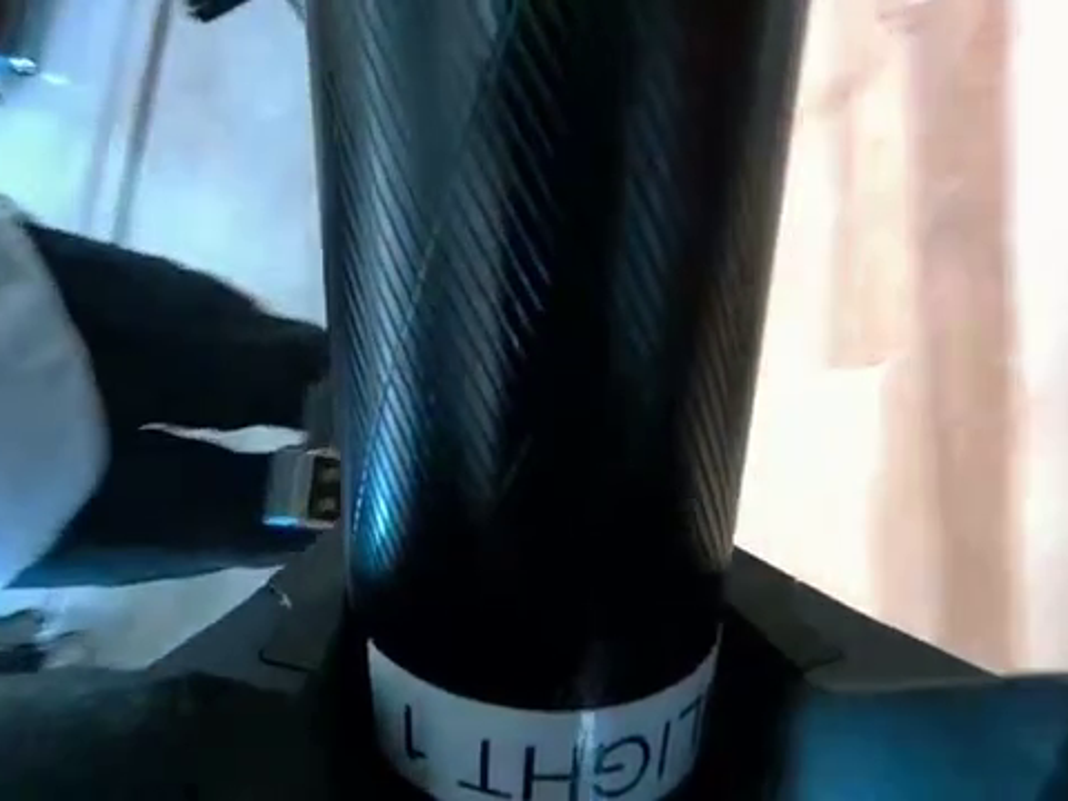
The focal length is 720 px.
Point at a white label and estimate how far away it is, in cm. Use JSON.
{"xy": [479, 753], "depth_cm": 6.5}
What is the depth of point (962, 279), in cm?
28.6
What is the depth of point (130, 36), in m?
2.719
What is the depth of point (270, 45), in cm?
212.1
